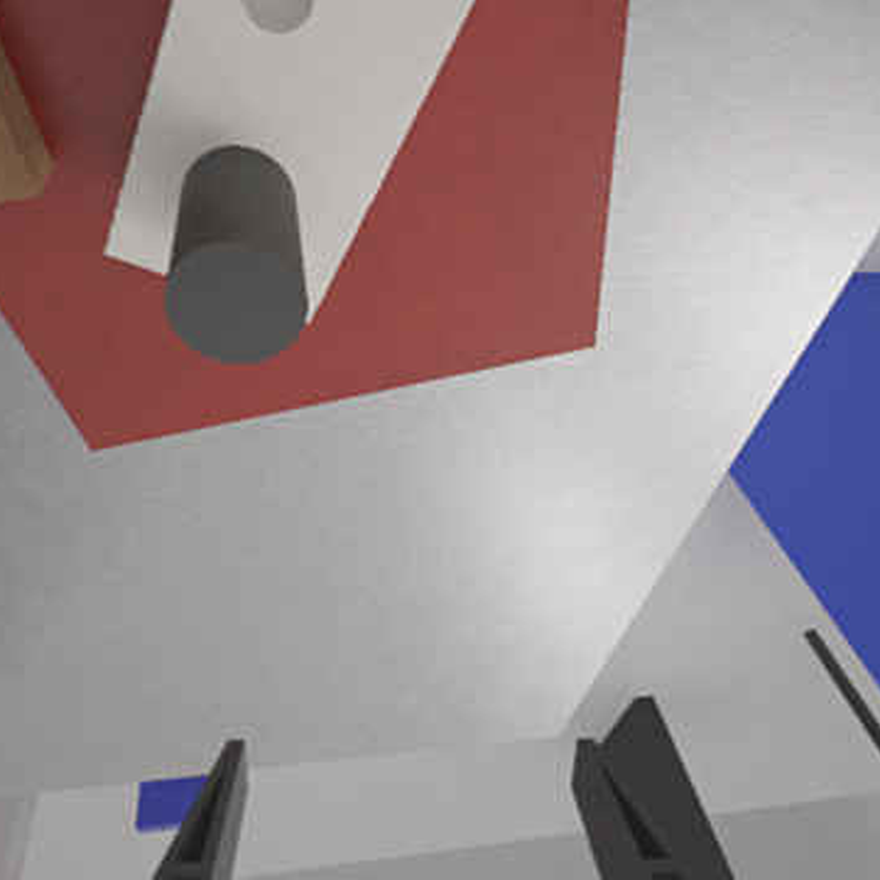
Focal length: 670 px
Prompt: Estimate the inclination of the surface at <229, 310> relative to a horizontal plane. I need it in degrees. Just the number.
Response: 0

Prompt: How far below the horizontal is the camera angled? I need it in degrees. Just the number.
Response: 44

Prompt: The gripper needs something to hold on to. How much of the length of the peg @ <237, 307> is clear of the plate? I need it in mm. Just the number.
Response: 65

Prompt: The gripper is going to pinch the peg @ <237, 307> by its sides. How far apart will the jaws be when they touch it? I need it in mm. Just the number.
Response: 39

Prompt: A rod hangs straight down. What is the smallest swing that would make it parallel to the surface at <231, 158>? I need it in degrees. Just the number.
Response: 1

